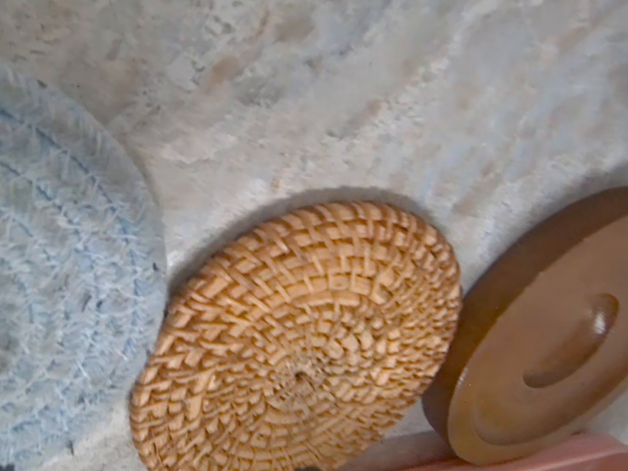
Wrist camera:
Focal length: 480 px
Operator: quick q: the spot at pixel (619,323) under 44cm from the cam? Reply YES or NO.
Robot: YES
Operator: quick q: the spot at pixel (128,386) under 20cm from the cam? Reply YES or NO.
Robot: YES
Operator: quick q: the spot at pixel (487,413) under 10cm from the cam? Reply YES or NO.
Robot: NO
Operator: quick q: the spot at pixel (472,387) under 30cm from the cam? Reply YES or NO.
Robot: YES
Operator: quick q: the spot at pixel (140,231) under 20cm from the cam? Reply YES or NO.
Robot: YES
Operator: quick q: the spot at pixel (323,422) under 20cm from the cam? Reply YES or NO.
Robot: YES
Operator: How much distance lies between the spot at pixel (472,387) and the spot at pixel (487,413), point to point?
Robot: 2.8cm
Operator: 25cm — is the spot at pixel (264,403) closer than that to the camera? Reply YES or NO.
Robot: YES
